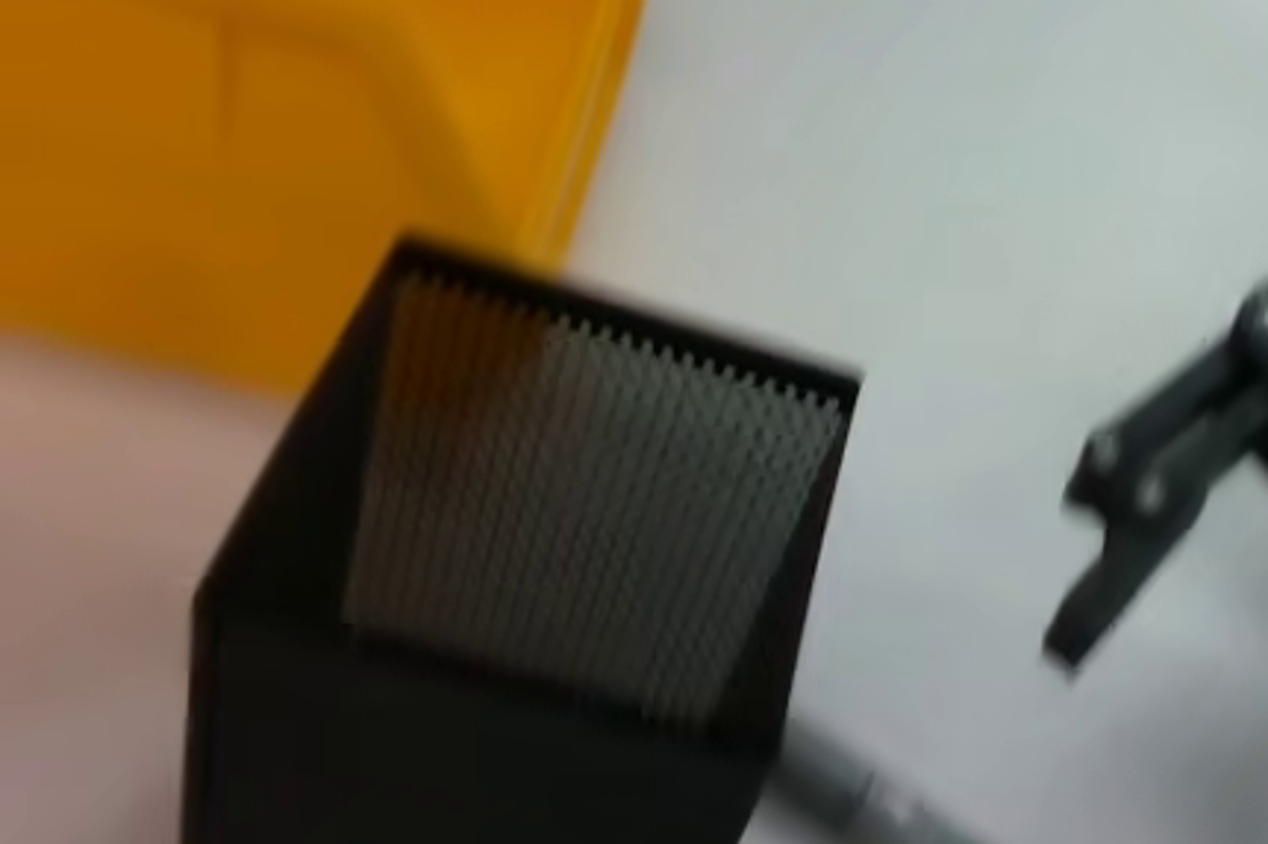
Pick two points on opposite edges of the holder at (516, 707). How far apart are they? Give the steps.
True size ≈ 7.2 cm
Edge pixels: (199, 593), (782, 722)
Apparent size = √((782 - 199)² + (722 - 593)²) = 597 px
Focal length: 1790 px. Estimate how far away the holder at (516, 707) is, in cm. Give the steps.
Depth = focal length · true size / apparent size = 1790 · 7.2 / 597 = 21.6 cm
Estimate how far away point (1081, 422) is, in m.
0.443
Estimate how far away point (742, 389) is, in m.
0.276
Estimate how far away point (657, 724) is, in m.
0.224
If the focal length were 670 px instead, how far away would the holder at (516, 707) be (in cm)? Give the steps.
Depth = focal length · true size / apparent size = 670 · 7.2 / 597 = 8.1 cm
